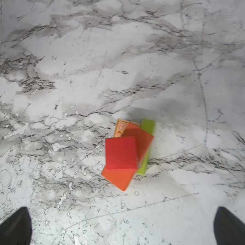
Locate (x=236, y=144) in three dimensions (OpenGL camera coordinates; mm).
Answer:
(135, -24, -220)

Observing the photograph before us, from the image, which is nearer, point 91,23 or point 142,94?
point 142,94

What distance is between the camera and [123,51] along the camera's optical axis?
0.880 ft

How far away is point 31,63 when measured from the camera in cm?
30.4

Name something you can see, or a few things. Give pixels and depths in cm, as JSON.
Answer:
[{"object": "tower", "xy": [128, 151], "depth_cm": 17.5}]

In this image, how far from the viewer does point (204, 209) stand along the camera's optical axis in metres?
0.220

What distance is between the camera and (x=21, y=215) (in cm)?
9.0

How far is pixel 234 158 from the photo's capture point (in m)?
0.219

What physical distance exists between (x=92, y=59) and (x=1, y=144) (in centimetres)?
19.2

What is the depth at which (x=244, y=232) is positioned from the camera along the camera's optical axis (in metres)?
0.075

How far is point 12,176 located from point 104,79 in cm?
19.4

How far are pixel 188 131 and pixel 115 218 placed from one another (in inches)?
5.47

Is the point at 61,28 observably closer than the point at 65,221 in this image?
No

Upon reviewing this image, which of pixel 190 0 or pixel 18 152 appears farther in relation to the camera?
pixel 18 152

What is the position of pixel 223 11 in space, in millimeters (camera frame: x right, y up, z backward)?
(136, 141, -242)

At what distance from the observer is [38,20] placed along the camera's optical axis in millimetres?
312

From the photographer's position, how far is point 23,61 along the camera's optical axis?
308 millimetres

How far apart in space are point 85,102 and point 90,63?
0.186ft
